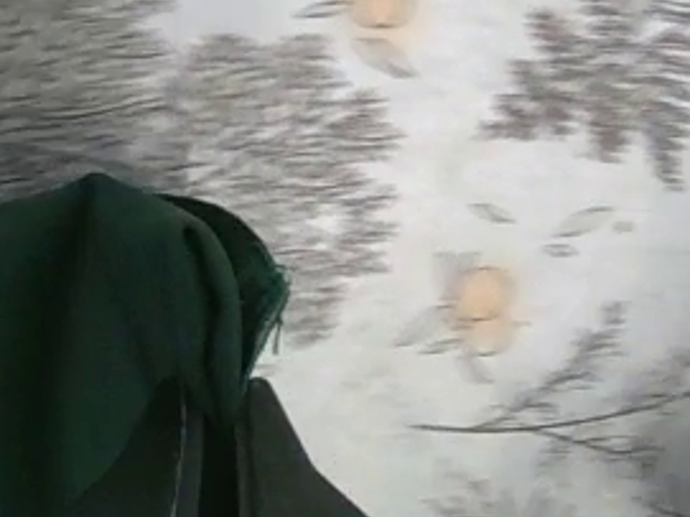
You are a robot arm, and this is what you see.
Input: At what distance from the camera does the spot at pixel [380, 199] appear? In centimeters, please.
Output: 17.6 cm
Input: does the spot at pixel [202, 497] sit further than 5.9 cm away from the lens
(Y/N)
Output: Y
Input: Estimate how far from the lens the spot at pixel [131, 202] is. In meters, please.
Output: 0.155 m
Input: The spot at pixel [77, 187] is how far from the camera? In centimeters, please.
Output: 15.6 cm
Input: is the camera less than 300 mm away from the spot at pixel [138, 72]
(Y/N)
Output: Y
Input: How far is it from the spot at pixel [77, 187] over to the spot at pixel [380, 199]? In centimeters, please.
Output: 4.9 cm
